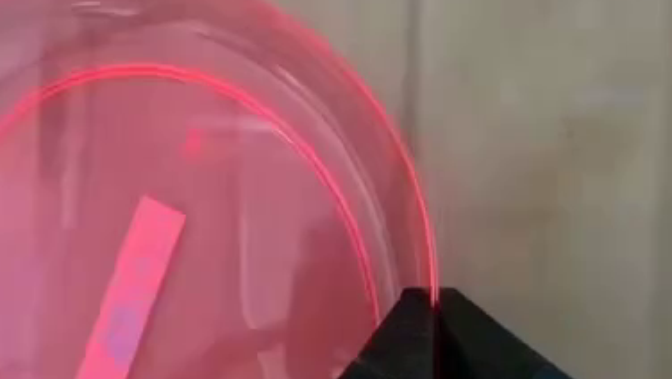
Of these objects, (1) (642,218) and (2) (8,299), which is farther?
(2) (8,299)

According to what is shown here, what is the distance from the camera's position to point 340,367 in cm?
12.3

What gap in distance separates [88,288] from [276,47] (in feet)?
0.238

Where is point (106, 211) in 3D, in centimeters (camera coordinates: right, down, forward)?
(-5.4, 0.5, 14.0)

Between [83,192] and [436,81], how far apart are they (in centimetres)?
8.7

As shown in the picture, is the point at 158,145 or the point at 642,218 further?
the point at 158,145

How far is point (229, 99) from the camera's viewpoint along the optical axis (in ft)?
0.432

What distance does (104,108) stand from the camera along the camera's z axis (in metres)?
0.141

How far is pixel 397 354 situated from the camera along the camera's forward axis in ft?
0.248

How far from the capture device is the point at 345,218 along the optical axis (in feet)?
0.404

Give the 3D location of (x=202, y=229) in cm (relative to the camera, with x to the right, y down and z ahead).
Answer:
(-3.0, 0.9, 13.3)

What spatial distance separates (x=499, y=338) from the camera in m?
0.080

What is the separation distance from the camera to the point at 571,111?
11.1 cm

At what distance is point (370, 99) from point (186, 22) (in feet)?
0.153

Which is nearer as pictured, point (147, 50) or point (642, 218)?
point (642, 218)

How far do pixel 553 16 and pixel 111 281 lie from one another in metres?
0.114

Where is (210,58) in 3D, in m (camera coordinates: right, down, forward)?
(-0.028, -0.029, 0.133)

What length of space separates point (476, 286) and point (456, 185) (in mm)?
21

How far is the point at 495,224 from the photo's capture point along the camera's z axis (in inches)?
4.56

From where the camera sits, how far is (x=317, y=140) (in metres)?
0.125

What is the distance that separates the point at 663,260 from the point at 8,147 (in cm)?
15.2
